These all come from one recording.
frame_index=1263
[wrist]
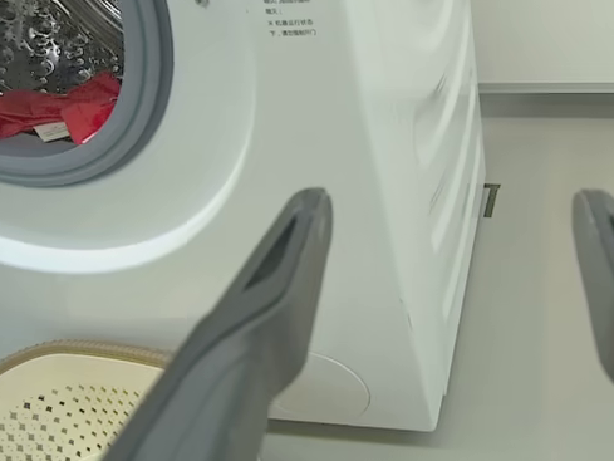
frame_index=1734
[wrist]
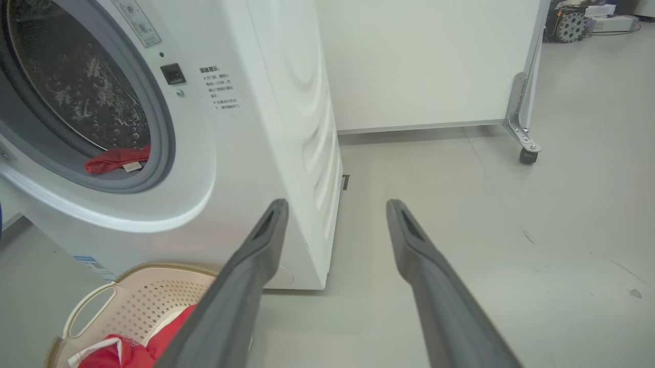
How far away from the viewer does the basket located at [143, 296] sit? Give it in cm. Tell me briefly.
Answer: Maybe 50.1 centimeters.
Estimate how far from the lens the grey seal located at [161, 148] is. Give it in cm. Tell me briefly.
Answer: About 33.4 centimeters from the camera.
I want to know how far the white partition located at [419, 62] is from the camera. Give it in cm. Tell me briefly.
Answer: Depth: 73.2 centimeters.
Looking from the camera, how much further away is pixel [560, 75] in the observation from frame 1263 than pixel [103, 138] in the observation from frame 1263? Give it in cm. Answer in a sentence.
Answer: It's 43.2 centimeters deeper.
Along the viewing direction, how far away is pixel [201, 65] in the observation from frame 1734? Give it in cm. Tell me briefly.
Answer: Around 24.5 centimeters.
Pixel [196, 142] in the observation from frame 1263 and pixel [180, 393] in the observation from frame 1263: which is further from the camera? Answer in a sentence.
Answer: Pixel [196, 142] in the observation from frame 1263 is further.
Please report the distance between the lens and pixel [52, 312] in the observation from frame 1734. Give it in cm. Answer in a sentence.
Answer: It's roughly 60.0 centimeters from the lens.
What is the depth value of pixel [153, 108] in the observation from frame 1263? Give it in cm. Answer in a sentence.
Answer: The depth is 43.7 centimeters.
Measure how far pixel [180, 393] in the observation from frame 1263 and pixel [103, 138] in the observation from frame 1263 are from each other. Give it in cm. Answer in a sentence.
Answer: That's roughly 42.0 centimeters.
